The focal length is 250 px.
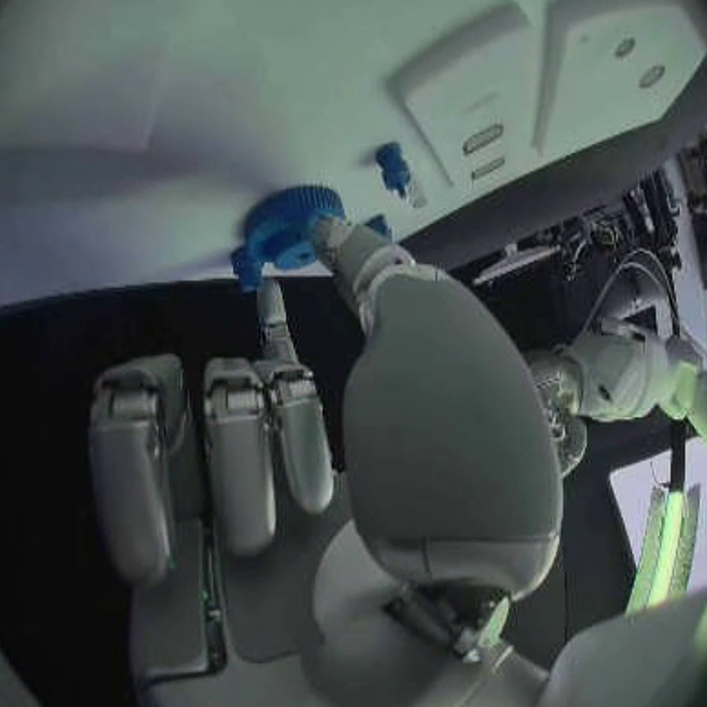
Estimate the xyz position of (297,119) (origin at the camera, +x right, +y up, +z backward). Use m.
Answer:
(-0.019, 0.066, -0.070)

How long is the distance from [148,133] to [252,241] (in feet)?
0.24

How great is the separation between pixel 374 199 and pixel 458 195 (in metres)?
0.09

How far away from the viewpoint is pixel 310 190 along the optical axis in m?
0.11

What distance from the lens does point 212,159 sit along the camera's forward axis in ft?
0.23

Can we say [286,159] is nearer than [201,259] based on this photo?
Yes

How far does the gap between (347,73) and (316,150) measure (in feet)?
0.11

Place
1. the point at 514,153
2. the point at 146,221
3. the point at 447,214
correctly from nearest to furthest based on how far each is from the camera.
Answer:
1. the point at 146,221
2. the point at 514,153
3. the point at 447,214

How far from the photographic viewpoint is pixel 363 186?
0.13m

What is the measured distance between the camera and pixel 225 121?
5.8 centimetres

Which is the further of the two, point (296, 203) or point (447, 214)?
point (447, 214)

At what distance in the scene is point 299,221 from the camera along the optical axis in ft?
0.37

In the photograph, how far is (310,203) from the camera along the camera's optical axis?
109 mm

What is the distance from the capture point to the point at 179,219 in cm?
9.0

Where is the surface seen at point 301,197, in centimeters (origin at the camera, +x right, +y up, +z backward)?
(-2.5, 6.0, -10.8)

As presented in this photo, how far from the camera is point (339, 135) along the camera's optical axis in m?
0.09

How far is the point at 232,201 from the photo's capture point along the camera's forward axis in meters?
0.10

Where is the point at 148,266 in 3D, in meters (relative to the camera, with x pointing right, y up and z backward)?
(-0.120, 0.039, -0.109)

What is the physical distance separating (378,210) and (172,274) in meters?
0.15

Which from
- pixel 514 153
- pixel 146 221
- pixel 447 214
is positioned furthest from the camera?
pixel 447 214

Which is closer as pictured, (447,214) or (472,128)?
(472,128)

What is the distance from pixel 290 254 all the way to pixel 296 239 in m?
0.01

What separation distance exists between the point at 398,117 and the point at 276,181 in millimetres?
59
